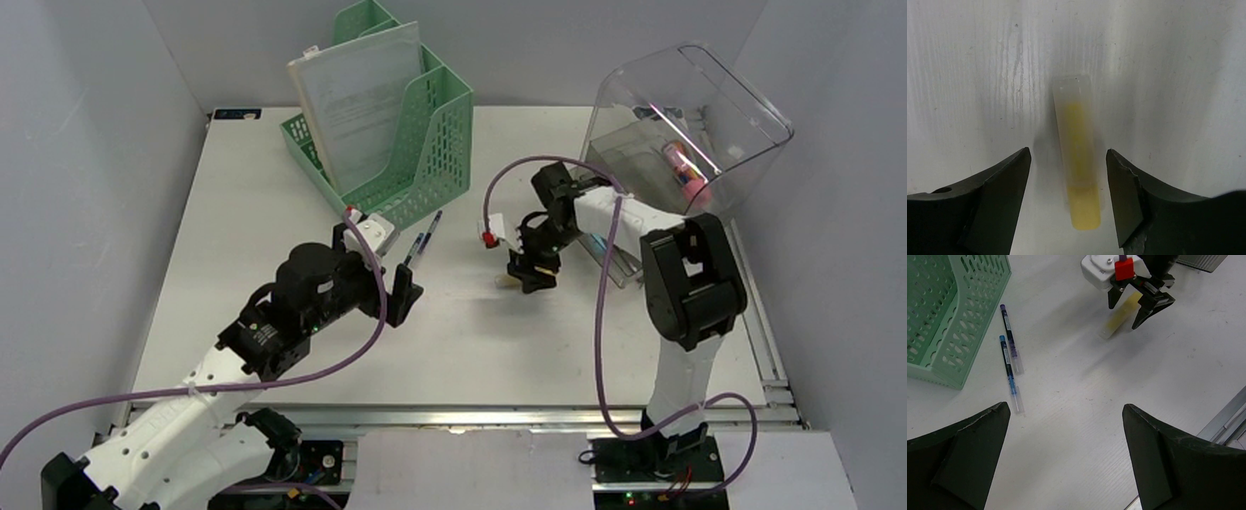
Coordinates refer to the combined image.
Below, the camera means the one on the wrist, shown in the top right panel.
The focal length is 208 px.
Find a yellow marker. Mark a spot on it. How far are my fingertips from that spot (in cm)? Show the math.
Where the fingertips would meet: at (1067, 154), depth ≈ 14.9 cm
Yellow marker: at (1079, 159), depth ≈ 14.5 cm
Forward = object depth - fingertip depth = 14.5 - 14.9 = -0.4 cm
Right of the fingertips ≈ 0.8 cm
Down from the fingertips ≈ 0.3 cm
Straight-line distance = √(forward² + right² + down²) = √((-0.4)² + 0.8² + 0.3²) = 0.9 cm
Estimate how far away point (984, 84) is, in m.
0.141
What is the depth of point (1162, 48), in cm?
12.8
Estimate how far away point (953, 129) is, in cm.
15.4
